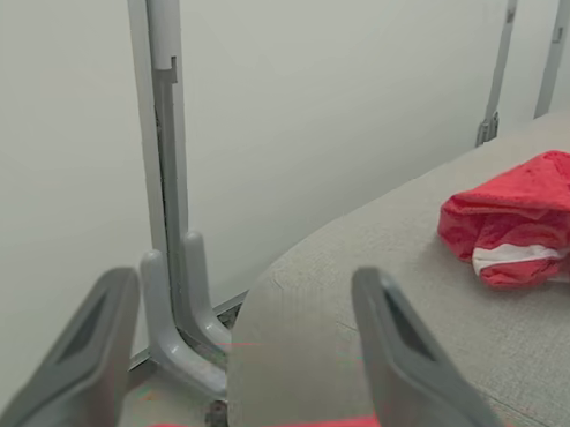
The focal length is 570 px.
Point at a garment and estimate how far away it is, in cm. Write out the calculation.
Position in the image: (525, 225)
Endpoints: (543, 281), (567, 154)
Apparent span = √((567 − 543)² + (281 − 154)²) = 129 px
Real span ≈ 11.1 cm
Distance = focal length × real span ÷ apparent span = 570 × 11.1 ÷ 129 = 49.0 cm
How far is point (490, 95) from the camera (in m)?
1.503
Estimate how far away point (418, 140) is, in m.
1.293
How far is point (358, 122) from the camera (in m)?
1.092
